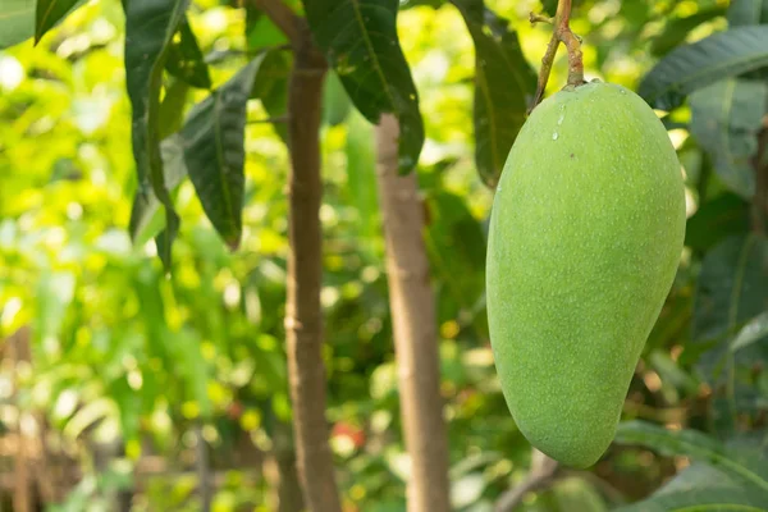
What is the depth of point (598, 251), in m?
0.765
